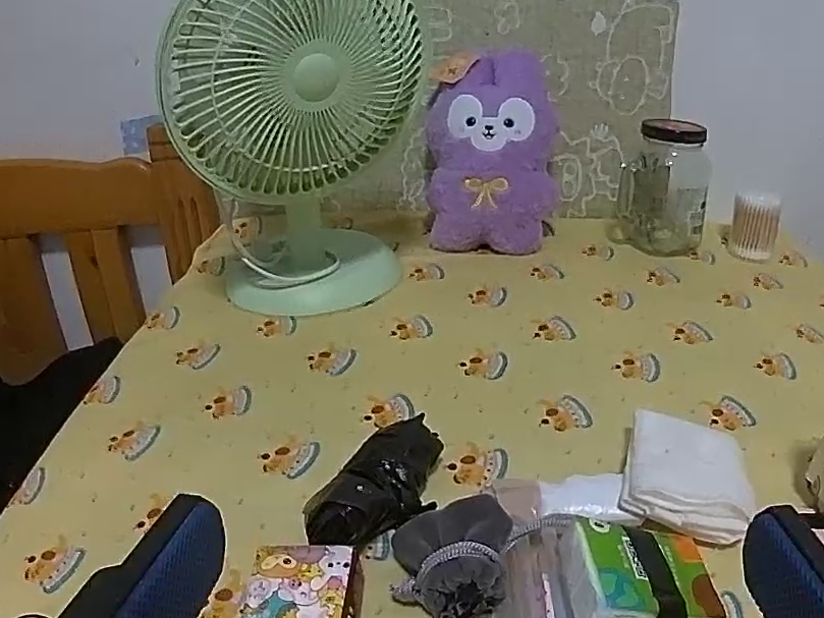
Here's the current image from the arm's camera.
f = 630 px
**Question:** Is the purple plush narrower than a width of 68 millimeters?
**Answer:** no

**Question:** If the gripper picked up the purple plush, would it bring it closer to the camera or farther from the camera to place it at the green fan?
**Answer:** closer

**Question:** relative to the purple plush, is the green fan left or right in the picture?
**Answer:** left

